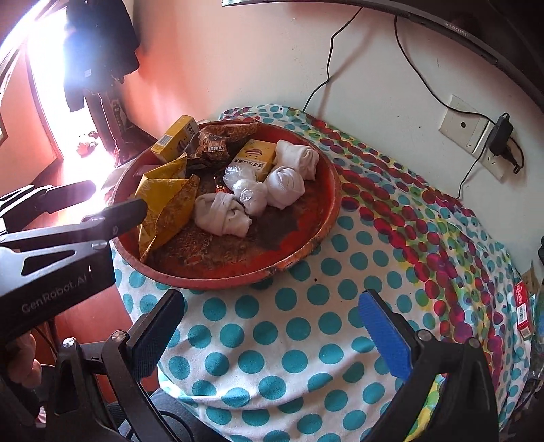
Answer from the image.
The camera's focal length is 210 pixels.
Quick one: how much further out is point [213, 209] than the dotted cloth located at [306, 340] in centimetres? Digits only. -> 5.2
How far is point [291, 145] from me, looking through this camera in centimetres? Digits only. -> 29.0
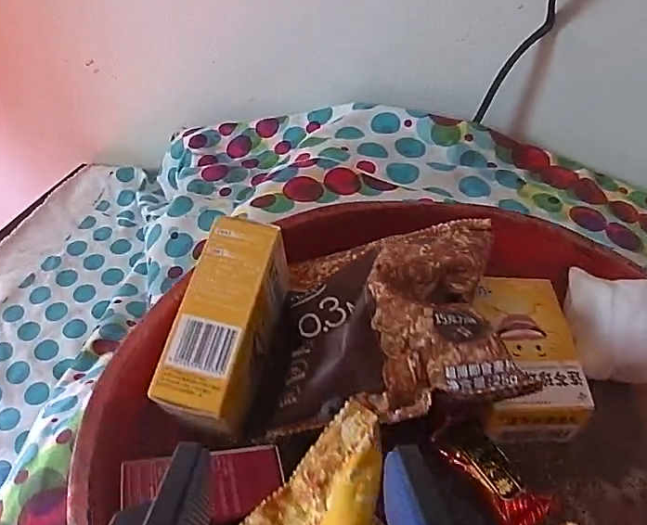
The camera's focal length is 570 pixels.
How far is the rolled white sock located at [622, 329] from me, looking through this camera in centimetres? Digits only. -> 25.5
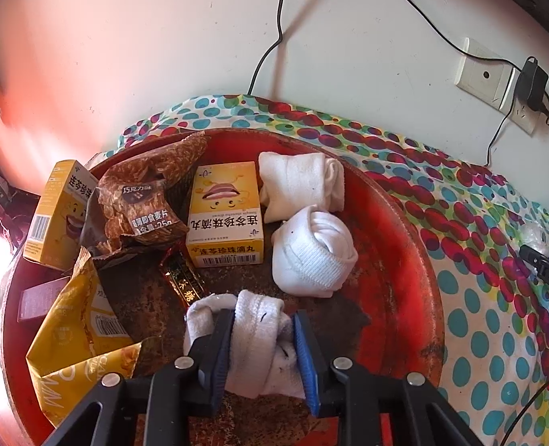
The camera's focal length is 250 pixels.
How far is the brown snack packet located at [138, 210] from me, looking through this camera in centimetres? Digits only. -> 12.4
